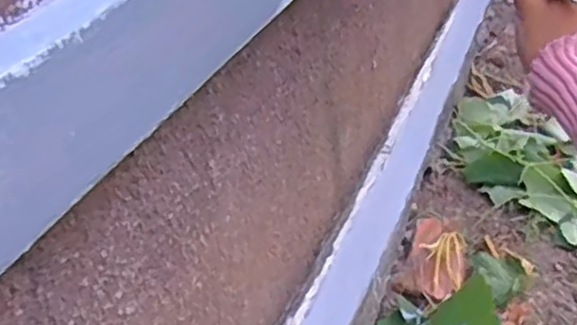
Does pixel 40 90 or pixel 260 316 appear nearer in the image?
pixel 40 90

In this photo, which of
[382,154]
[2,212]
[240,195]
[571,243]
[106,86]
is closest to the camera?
[2,212]

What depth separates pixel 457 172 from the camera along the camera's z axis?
1.169 metres

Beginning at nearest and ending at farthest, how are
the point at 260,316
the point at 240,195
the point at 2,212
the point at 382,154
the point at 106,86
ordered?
the point at 2,212
the point at 106,86
the point at 240,195
the point at 260,316
the point at 382,154

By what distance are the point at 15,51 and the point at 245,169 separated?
0.830ft

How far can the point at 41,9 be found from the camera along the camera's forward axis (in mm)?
363

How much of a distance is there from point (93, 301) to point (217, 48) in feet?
0.557

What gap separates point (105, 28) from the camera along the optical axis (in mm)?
357

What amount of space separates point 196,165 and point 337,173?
0.305m

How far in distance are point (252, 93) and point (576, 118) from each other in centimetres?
24.2

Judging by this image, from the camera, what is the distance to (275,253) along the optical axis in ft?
2.082

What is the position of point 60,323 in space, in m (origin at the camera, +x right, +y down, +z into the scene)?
(-0.113, 0.081, 0.387)

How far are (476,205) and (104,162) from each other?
34.40 inches

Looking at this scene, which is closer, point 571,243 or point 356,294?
point 356,294

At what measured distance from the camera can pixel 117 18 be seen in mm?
364

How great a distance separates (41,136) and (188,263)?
189 mm

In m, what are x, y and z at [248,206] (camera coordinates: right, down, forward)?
(-0.030, 0.034, 0.570)

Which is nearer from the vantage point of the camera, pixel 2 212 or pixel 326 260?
pixel 2 212

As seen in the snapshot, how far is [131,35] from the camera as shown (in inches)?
14.83

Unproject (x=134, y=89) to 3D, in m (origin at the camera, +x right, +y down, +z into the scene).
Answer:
(-0.078, -0.038, 0.382)

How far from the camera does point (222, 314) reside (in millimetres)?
553

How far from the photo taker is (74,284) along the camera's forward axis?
39.3 cm

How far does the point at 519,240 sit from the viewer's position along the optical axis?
40.54 inches
